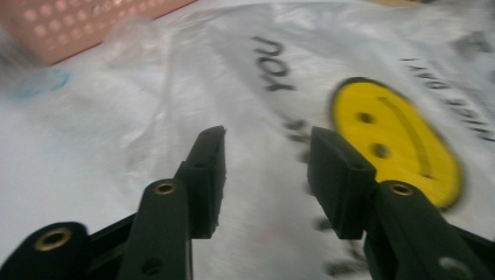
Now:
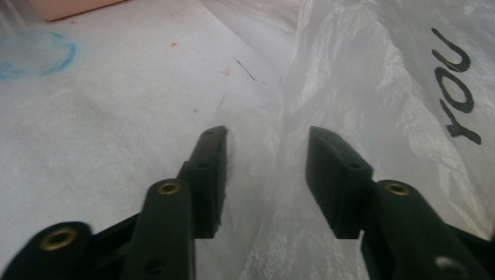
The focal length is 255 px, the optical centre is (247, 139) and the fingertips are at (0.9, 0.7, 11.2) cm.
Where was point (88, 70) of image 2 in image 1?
[78, 83]
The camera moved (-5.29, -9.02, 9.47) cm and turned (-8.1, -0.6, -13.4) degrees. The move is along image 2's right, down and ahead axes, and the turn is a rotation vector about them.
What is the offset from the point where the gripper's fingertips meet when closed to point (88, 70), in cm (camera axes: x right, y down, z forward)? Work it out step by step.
Same point in image 1: (78, 83)
Lens distortion: small
With the camera's turn undone = (78, 83) rotated by (8.1, 0.6, 13.4) degrees = (96, 5)
Disparity in y = 5 - 70 = -65 px
Pixels from centre = 5 - 139 = -134 px
Depth = (focal length × move down - pixels from centre × move ahead) / disparity = (255 × (-9.02) - (-134) × 9.47) / (-65) = (-2300.1 - (-1268.98)) / (-65) = -1031.12 / (-65) = 15.9 cm
Right of the camera ≈ -10.1 cm
Down from the camera ≈ -4.3 cm
Offset = (right, down, depth) - fingertips = (-10.1, -4.3, 15.9) - (0.9, 0.7, 11.2) = (-11.0, -5.0, 4.7) cm
Would the fingertips close on that exact spot? no
